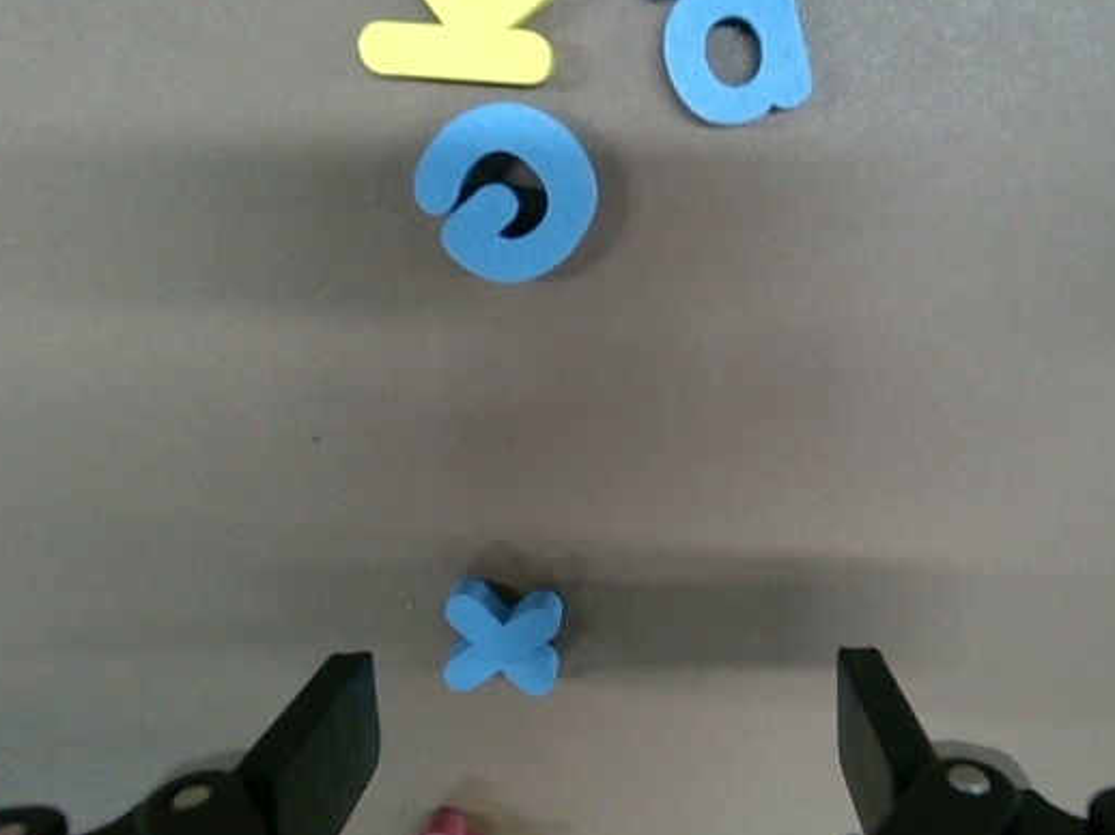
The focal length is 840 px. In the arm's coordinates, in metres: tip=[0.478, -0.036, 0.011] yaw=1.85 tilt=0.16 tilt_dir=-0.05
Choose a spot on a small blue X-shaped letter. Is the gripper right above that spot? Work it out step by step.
Small blue X-shaped letter: at (500, 635)
Where the gripper would land: (615, 621)
Offset right in the image ≈ -0.024 m
Offset up in the image ≈ 0.001 m
Image right, in the arm's axes = (cos(yaw), sin(yaw)) = (cos(1.85), sin(1.85)) = (-0.276, 0.961)
Image up, in the arm's axes = (-sin(yaw), cos(yaw)) = (-0.961, -0.276)
Move = offset right × image right + offset up × image up = -0.024 × (-0.276, 0.961) + 0.001 × (-0.961, -0.276) = (0.006, -0.023) m
Goal = tip + move = (0.478, -0.036) + (0.006, -0.023) = (0.484, -0.059) m
Distance to move = √(0.006² + (-0.023)²) = 0.024 m
Lined up (within 0.02 m)? 0.024 ≥ 0.02, so no
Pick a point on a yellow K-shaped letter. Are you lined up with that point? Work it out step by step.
Yellow K-shaped letter: at (463, 22)
Where the gripper would land: (615, 621)
Offset right in the image ≈ -0.024 m
Offset up in the image ≈ 0.121 m
Image right, in the arm's axes = (cos(yaw), sin(yaw)) = (cos(1.85), sin(1.85)) = (-0.276, 0.961)
Image up, in the arm's axes = (-sin(yaw), cos(yaw)) = (-0.961, -0.276)
Move = offset right × image right + offset up × image up = -0.024 × (-0.276, 0.961) + 0.121 × (-0.961, -0.276) = (-0.110, -0.056) m
Goal = tip + move = (0.478, -0.036) + (-0.110, -0.056) = (0.368, -0.092) m
Distance to move = √((-0.110)² + (-0.056)²) = 0.123 m
Lined up (within 0.02 m)? 0.123 ≥ 0.02, so no
